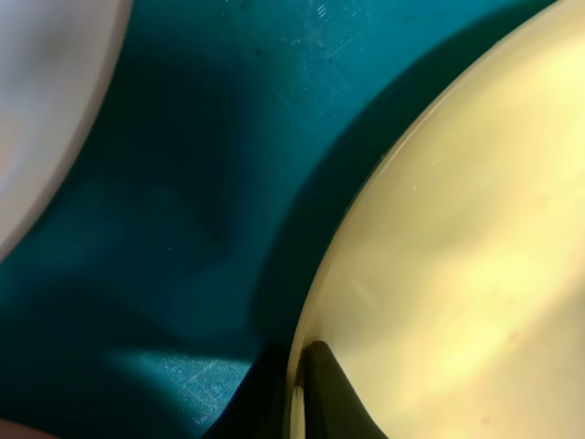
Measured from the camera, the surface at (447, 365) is 10.4 cm away.
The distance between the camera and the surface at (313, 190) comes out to 8.6 cm.
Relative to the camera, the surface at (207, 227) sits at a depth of 8.7 cm.
